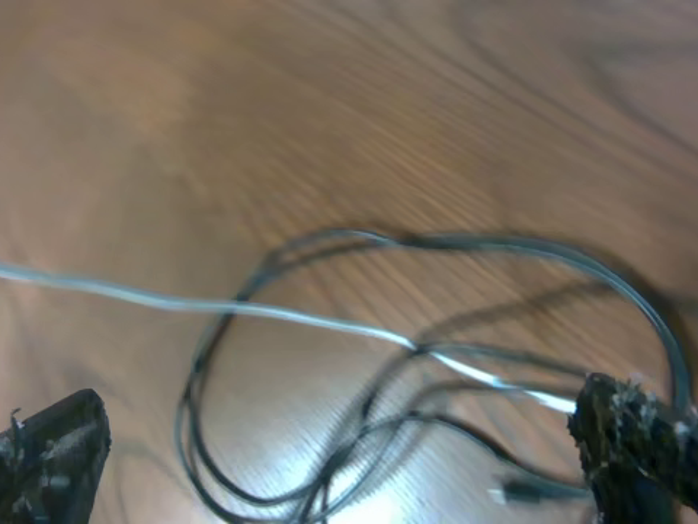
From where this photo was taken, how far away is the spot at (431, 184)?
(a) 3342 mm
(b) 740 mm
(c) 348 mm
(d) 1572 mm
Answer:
c
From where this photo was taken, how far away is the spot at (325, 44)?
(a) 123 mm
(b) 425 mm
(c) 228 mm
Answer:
b
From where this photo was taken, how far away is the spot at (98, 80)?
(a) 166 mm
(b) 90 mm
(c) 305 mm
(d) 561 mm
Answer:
d
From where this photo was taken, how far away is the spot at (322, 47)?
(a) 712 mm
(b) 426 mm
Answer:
b
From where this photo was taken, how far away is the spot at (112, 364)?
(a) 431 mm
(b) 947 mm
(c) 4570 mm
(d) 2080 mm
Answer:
a
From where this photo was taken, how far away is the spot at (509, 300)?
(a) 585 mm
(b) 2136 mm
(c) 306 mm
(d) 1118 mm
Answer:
c
